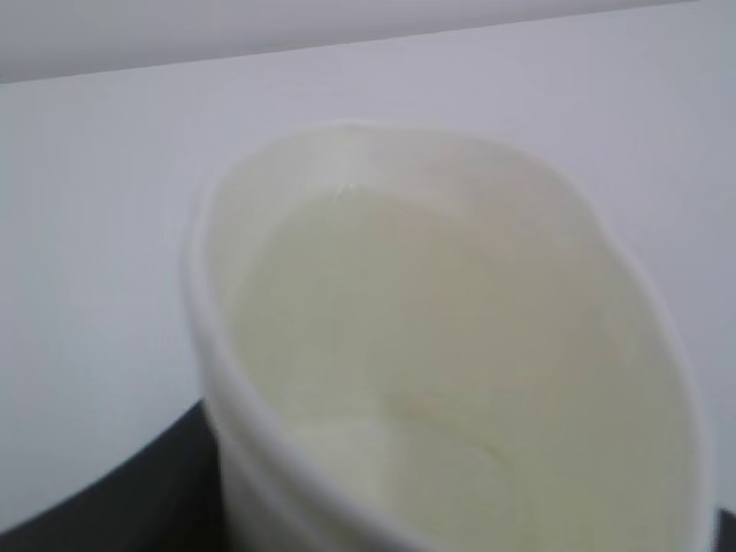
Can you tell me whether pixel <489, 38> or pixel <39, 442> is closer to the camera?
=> Pixel <39, 442>.
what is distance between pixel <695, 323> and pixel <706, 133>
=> ~175 mm.
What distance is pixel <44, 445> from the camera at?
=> ~164 mm.
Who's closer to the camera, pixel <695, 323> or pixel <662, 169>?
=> Pixel <695, 323>.
